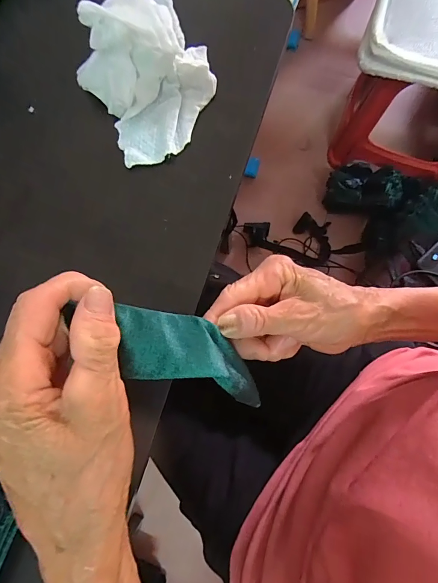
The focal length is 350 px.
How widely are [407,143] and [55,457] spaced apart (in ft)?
4.428

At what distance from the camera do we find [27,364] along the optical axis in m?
0.148

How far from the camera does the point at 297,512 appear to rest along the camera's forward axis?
33.8 centimetres

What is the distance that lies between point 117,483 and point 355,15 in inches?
61.42

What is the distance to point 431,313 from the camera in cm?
27.5

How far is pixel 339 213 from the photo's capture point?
3.477 feet

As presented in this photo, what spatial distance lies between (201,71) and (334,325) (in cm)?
22.6

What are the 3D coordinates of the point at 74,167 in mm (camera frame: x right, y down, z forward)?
(-120, -103, 288)

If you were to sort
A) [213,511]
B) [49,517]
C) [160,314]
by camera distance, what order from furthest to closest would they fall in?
[213,511], [160,314], [49,517]

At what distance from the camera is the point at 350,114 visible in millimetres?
1020

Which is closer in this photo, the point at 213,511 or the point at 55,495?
the point at 55,495

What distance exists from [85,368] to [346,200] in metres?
1.030

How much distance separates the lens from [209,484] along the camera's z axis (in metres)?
0.430

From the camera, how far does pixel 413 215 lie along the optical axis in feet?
2.813

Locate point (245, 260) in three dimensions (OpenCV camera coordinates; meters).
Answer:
(0.078, -0.092, 1.042)

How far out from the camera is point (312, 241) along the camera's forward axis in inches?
41.89

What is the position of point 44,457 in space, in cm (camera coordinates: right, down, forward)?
(-6.9, 6.5, 13.8)

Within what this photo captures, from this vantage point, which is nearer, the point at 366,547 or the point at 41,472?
the point at 41,472

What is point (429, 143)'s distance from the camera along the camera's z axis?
1.155 m

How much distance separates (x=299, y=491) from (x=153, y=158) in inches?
13.20

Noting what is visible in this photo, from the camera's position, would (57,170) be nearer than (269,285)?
No

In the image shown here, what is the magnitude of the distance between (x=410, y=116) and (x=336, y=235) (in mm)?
439

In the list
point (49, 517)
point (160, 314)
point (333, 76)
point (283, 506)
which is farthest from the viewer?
point (333, 76)
